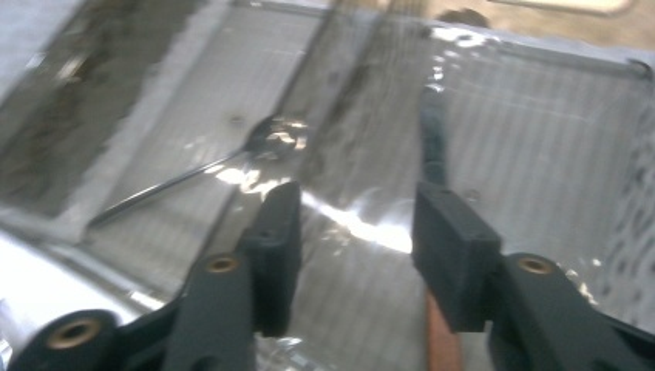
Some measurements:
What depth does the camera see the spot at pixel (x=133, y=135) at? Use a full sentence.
The camera sees the spot at pixel (x=133, y=135) at a depth of 27.9 cm.
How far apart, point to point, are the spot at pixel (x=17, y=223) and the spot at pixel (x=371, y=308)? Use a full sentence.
The distance of the spot at pixel (x=17, y=223) from the spot at pixel (x=371, y=308) is about 29.0 cm.
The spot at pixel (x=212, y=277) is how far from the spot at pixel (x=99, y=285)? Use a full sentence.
The vector from the spot at pixel (x=99, y=285) to the spot at pixel (x=212, y=277) has a length of 22.8 cm.
